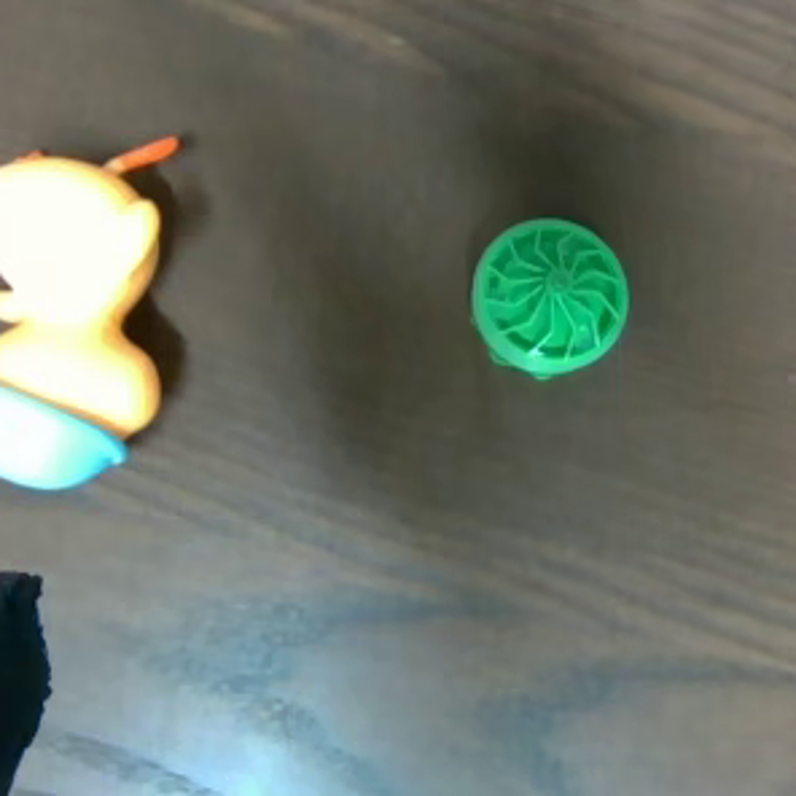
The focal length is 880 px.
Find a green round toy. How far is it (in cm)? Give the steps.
Location: (547, 275)
Edges: (513, 226), (582, 363)
Size in the image = √((582 - 513)² + (363 - 226)²) = 153 px
Real size ≈ 5.1 cm
Depth = focal length × real size / size in the image = 880 × 5.1 / 153 = 29.3 cm
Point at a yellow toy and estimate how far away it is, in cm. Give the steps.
Location: (57, 393)
Edges: (47, 488), (72, 159)
Size in the image = √((72 - 47)² + (488 - 159)²) = 330 px
Real size ≈ 10.1 cm
Depth = focal length × real size / size in the image = 880 × 10.1 / 330 = 26.9 cm
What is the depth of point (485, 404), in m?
0.302
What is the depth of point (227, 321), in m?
0.302
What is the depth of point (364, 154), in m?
0.320
